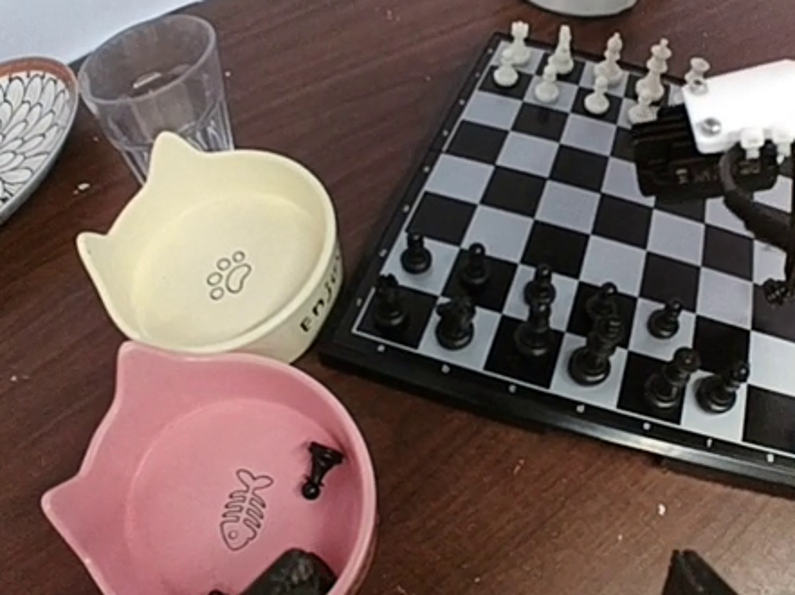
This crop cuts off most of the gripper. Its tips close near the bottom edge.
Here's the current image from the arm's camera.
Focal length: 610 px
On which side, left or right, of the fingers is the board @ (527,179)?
The board @ (527,179)? right.

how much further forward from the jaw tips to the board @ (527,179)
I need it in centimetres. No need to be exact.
Roughly 27 cm.

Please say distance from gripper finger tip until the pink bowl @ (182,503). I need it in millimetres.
200 mm, roughly.

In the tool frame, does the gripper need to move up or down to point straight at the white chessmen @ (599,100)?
To aim directly at the white chessmen @ (599,100), the end effector must shift, in its own frame, up.

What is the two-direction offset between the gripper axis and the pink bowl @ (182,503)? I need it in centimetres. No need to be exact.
Aligning the claw with the pink bowl @ (182,503) in the gripper's own frame takes 14 cm to the left and 10 cm down.

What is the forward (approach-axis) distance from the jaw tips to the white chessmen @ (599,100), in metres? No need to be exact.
The white chessmen @ (599,100) is 0.33 m ahead.

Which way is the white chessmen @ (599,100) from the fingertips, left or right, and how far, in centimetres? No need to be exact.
7 cm to the right to line up with the white chessmen @ (599,100).

